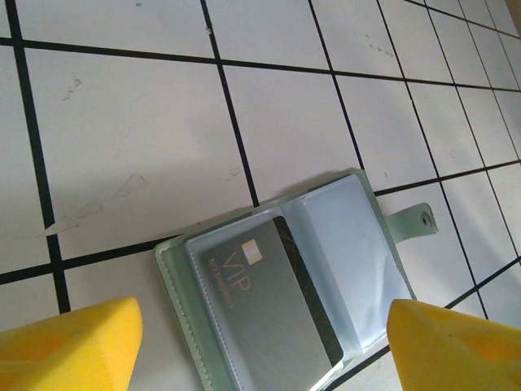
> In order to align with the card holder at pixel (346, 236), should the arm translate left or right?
Right
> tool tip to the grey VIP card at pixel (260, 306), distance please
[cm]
~6.7 centimeters
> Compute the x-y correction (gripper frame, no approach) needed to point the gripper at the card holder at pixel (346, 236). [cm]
5.1 centimeters right, then 3.7 centimeters down
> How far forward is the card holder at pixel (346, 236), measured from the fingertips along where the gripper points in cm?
~9.7 centimeters
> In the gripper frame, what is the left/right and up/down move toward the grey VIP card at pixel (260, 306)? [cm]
0.1 centimeters left, then 4.6 centimeters down
